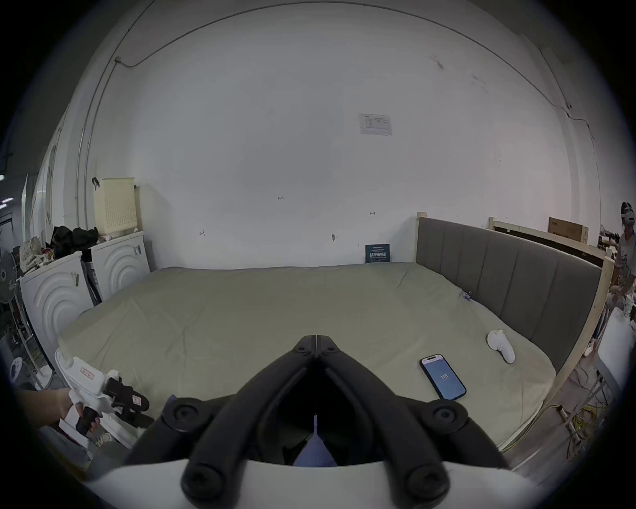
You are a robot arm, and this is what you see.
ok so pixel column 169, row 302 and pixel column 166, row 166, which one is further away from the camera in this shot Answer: pixel column 166, row 166
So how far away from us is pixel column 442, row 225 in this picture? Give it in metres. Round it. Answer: 0.88m
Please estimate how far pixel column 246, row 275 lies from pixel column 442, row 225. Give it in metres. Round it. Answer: 1.18m
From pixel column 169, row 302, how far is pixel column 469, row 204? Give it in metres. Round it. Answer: 2.14m
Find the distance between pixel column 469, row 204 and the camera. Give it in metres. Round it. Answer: 1.19m
